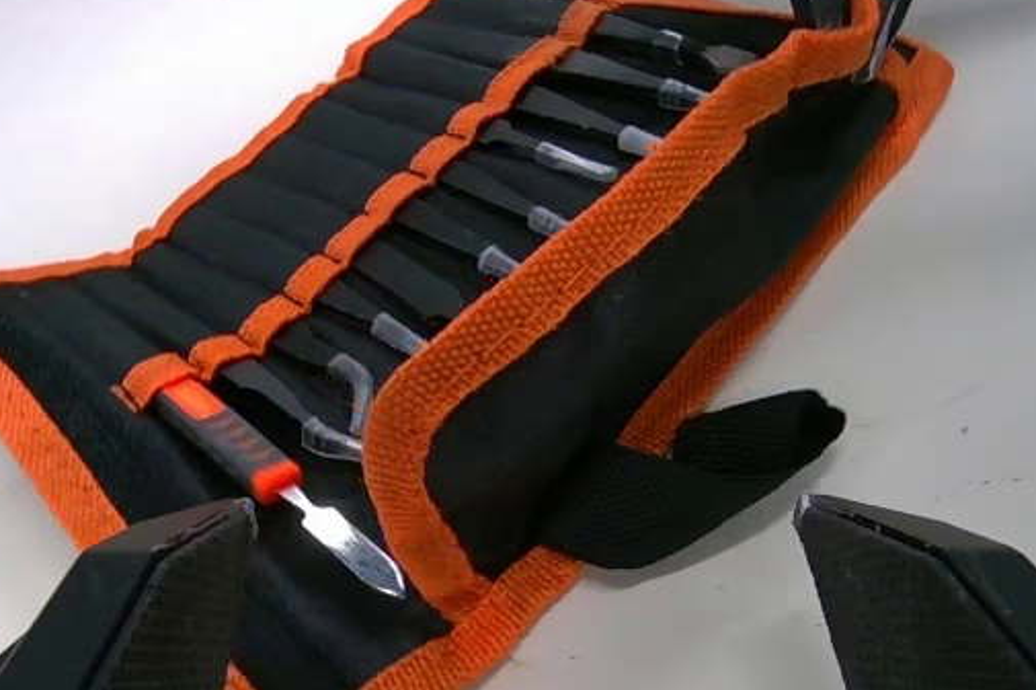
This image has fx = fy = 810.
How far does the black strap at (630, 508) extend at its longest? Answer: ~5.3 cm
